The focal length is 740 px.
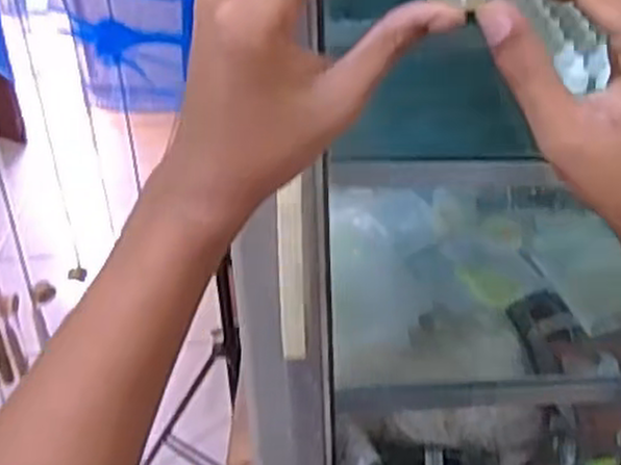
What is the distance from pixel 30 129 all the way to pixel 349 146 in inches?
22.93

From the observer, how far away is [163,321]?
32.3 cm

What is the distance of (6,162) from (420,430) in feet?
2.50

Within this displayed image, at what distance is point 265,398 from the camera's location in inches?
21.86

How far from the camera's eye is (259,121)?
0.29 m

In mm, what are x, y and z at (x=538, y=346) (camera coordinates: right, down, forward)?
(239, 121, 768)

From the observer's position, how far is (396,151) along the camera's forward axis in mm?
822

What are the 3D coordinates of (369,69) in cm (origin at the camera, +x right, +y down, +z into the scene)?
(2.4, -6.5, 29.0)

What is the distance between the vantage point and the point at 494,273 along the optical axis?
2.196 ft

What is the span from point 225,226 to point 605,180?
6.03 inches

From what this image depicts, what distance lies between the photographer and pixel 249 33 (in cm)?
26.6

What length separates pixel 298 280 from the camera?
0.46 metres

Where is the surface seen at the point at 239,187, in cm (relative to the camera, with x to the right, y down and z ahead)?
(-2.6, -1.9, 30.4)

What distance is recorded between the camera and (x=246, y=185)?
305 mm

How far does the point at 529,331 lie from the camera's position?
0.78 m
